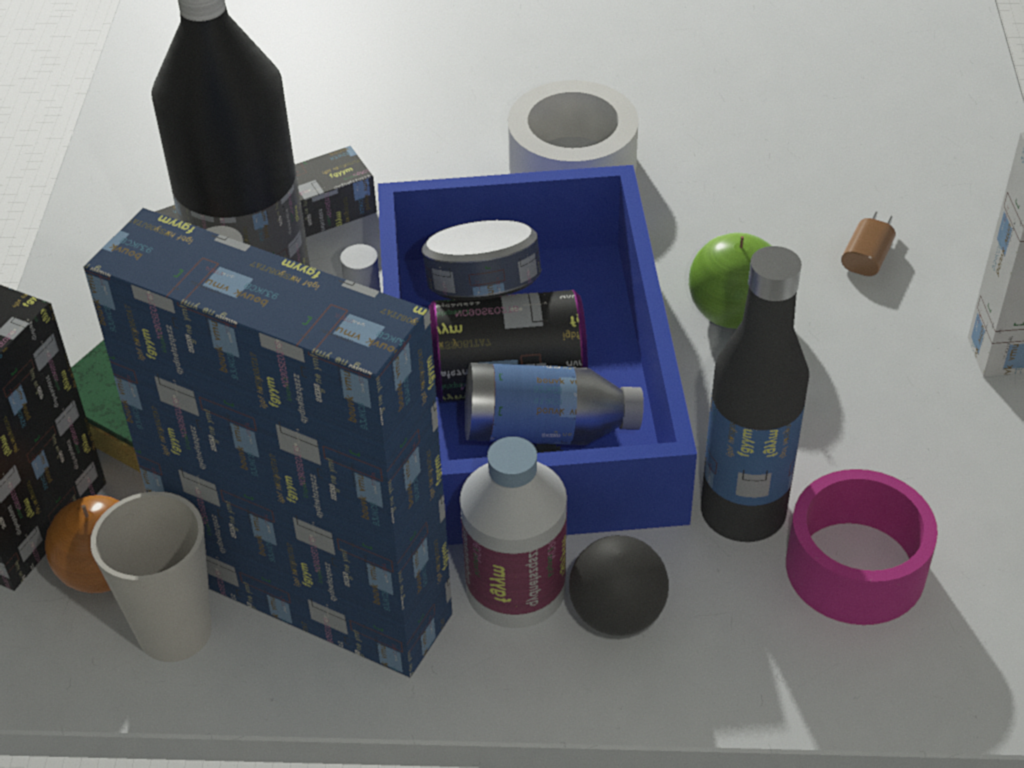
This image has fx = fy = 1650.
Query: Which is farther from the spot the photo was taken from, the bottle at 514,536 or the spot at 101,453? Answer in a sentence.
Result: In this photo, of the bottle at 514,536 and the spot at 101,453, the more distant one is the spot at 101,453.
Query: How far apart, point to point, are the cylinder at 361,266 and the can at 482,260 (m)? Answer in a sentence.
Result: The direct distance between the cylinder at 361,266 and the can at 482,260 works out to 0.133 m.
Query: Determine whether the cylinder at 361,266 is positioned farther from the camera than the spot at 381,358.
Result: yes
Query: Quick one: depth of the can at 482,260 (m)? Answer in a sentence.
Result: Seen from the camera, the can at 482,260 lies at a depth of 1.172 m.
